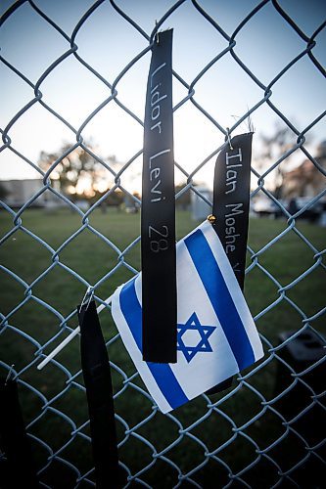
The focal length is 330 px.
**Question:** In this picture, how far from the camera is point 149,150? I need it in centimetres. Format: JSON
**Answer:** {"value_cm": 25.5}

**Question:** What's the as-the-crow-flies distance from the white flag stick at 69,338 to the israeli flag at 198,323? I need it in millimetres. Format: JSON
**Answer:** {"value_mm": 117}

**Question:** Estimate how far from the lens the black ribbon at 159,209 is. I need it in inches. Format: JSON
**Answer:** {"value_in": 10.3}

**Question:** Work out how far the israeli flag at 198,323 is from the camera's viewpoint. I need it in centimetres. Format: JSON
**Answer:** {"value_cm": 29.8}

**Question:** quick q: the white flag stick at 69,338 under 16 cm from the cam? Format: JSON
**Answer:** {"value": false}

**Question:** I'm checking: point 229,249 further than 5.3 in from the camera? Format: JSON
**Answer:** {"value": true}

